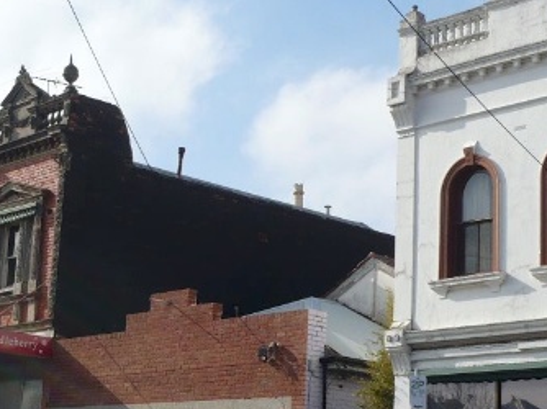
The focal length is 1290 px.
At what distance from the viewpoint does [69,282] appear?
29381 millimetres

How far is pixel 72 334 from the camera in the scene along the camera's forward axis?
29180 millimetres

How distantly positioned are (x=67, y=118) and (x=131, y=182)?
2242mm

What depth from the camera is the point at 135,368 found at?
26.2m

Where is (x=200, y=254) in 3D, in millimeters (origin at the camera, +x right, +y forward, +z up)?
(-1846, 32753, -1265)

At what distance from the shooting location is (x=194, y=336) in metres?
25.1

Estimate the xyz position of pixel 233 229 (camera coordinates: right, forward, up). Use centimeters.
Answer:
(-105, 3373, -66)

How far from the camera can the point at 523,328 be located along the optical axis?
19.8 meters

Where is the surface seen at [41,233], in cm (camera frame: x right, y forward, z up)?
(-543, 3009, -66)

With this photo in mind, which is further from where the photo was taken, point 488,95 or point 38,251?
point 38,251

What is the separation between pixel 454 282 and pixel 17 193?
13.7 metres

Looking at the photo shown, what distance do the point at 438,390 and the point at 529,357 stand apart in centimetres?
181

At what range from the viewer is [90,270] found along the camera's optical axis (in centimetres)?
2982

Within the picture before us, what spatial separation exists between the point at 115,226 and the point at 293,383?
356 inches

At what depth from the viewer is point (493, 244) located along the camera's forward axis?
2074cm

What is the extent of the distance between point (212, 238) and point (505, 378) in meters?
14.1

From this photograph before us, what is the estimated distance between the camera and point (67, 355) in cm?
2807

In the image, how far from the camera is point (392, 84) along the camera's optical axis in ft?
74.0

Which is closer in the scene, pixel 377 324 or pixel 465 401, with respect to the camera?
pixel 465 401

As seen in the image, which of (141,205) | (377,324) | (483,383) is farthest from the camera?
(141,205)

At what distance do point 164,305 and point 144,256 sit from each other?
16.7 ft

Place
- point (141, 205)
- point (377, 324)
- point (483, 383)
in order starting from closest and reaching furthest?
point (483, 383), point (377, 324), point (141, 205)

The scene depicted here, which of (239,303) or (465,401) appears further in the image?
(239,303)
